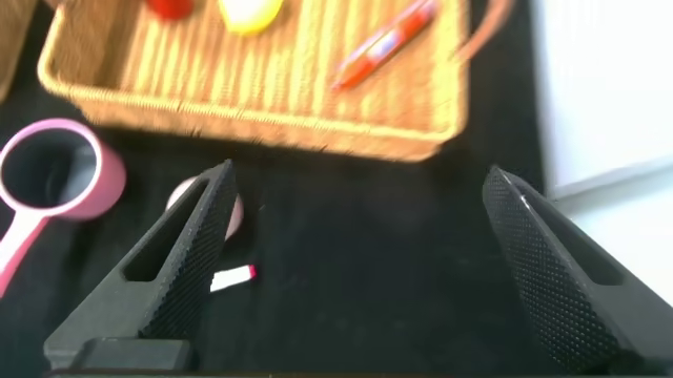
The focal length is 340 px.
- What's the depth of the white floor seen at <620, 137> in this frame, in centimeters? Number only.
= 33.2
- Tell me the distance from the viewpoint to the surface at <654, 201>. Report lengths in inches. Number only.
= 12.4
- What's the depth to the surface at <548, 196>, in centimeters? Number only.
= 39.7
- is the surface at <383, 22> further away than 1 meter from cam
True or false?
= false
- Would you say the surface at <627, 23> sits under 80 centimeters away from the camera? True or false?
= true
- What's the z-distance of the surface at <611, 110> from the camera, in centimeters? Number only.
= 34.4
